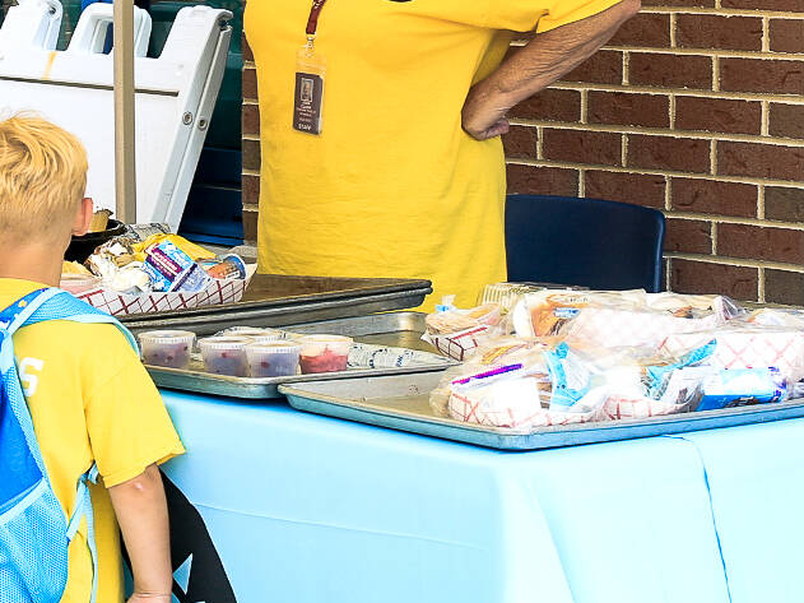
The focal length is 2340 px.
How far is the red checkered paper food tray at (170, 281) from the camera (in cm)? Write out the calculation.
Edges: (66, 285), (251, 266)
Actual size ≈ 29.2 cm
Size in the image = √((251 - 66)² + (285 - 266)²) = 186 px
Distance = focal length · actual size / size in the image = 2340 · 29.2 / 186 = 367.4 cm
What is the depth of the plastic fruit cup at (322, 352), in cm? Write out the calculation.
Edges: (298, 353), (351, 353)
Actual size ≈ 7.5 cm
Size in the image = 351 - 298 = 53 px
Distance = focal length · actual size / size in the image = 2340 · 7.5 / 53 = 331.1 cm
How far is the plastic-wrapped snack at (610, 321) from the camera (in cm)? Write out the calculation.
Edges: (509, 315), (737, 315)
Actual size ≈ 33.2 cm
Size in the image = 737 - 509 = 228 px
Distance = focal length · actual size / size in the image = 2340 · 33.2 / 228 = 340.7 cm
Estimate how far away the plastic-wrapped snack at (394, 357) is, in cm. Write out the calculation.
Edges: (348, 360), (443, 360)
Actual size ≈ 13.7 cm
Size in the image = 443 - 348 = 95 px
Distance = focal length · actual size / size in the image = 2340 · 13.7 / 95 = 337.5 cm
